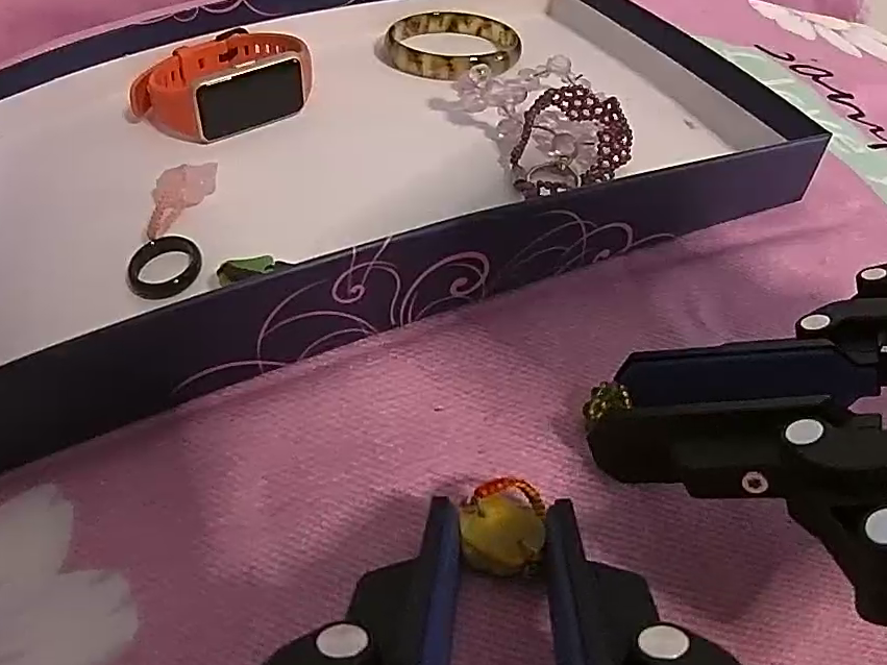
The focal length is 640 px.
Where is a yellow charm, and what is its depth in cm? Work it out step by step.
Position in the image: (499, 538)
Opposite edges: (502, 477), (502, 576)
Size in pixels = 576 - 477 = 99 px
Actual size: about 2.0 cm
Distance = focal length * actual size / size in pixels = 640 * 2.0 / 99 = 12.9 cm
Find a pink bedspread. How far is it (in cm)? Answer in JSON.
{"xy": [386, 439], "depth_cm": 14.0}
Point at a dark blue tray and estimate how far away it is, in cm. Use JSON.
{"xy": [324, 335], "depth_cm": 14.8}
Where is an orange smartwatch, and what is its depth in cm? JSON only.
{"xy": [225, 89], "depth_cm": 19.3}
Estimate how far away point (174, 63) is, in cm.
21.5
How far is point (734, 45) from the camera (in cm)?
32.2
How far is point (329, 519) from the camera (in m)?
0.126
